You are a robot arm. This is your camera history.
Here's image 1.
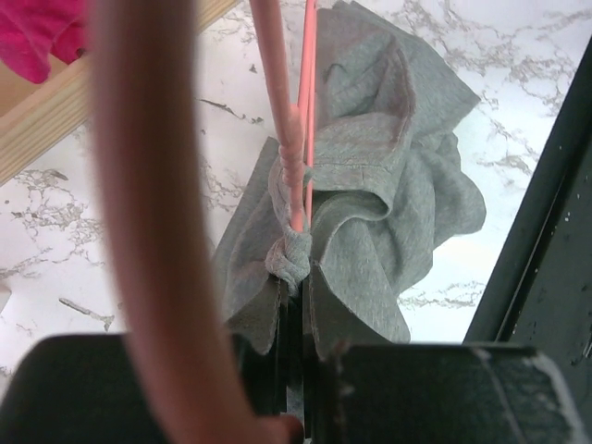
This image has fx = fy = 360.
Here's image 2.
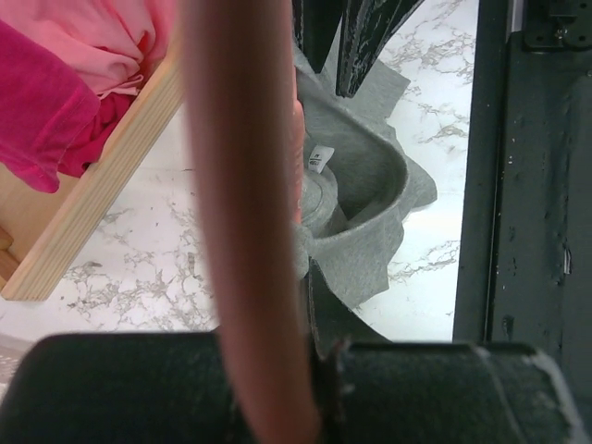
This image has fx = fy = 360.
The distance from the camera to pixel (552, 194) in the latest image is 36.3 cm.
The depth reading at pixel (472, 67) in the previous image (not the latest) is 36.7 cm.
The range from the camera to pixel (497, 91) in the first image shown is 36.2 cm.
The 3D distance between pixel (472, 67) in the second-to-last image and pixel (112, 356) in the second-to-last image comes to 42.1 cm.
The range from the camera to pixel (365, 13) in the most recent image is 13.3 cm.
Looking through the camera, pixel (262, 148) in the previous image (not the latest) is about 36.4 cm away.
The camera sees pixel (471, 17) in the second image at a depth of 42.4 cm.
